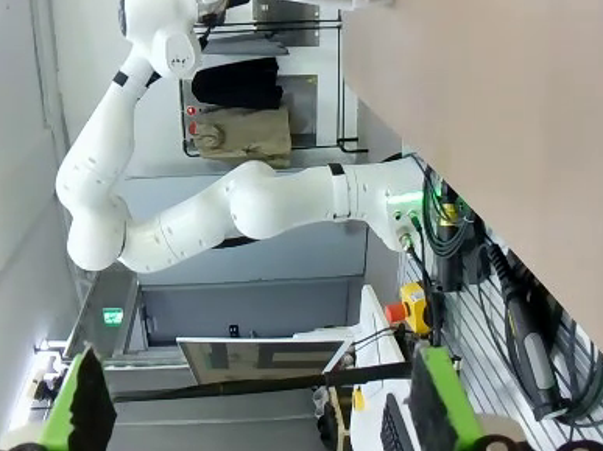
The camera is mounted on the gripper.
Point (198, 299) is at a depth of 15.7 ft.
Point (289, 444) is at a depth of 10.3 ft.
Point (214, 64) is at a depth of 13.4 ft.
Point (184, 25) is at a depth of 2.9 ft.
